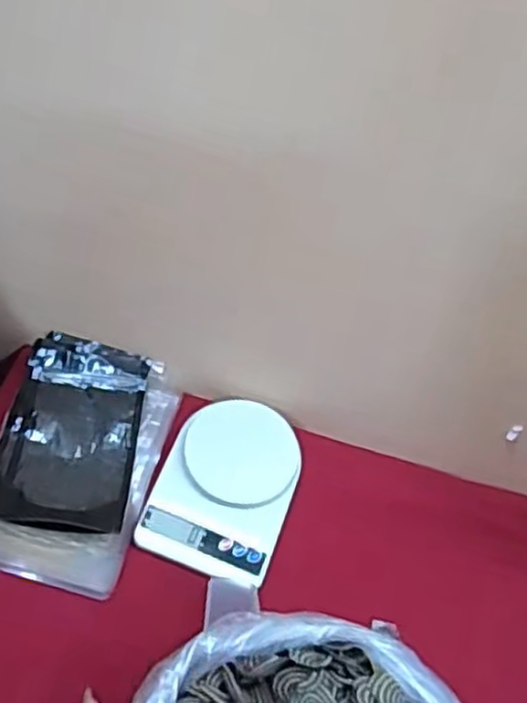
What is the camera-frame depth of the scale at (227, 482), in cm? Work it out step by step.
Edges: (258, 402), (195, 570)
Actual size parallel to the image plane ≈ 18.0 cm
Size in pixels = √((258 - 195)² + (570 - 402)²) = 179 px
Focal length ≈ 730 px
Distance from the camera = focal length × actual size / size in pixels = 730 × 18.0 / 179 = 73.4 cm
